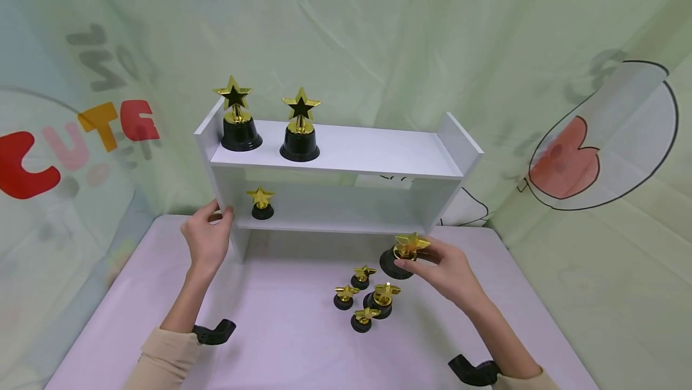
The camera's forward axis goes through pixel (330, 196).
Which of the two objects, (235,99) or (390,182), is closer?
(235,99)

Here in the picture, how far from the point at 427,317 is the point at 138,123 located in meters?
0.776

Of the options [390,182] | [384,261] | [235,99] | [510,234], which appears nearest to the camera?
[235,99]

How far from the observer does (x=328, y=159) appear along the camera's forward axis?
41.8 cm

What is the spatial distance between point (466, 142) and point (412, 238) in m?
0.192

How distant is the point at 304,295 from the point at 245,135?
1.330ft

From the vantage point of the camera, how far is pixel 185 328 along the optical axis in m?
0.379

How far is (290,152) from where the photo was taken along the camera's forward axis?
16.21 inches

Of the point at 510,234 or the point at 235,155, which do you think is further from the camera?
the point at 510,234

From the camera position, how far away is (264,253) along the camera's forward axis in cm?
66.5

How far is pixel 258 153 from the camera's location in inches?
16.47

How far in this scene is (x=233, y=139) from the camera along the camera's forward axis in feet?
1.374

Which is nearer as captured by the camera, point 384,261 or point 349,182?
point 384,261

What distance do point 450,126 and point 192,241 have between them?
1.620 feet

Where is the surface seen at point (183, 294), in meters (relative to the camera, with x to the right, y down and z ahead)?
(-0.219, 0.162, 0.386)

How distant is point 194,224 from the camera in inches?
16.38

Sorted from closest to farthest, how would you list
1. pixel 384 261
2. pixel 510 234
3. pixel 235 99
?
pixel 235 99 < pixel 384 261 < pixel 510 234

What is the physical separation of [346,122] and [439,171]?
0.213 m

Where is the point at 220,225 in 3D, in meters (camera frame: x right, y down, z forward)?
(-0.185, 0.054, 0.435)

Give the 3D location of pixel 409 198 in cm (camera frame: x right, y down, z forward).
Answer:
(18.5, 0.5, 60.4)

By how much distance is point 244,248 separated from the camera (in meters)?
0.668

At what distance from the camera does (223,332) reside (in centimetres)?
40.7

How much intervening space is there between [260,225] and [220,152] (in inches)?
7.61
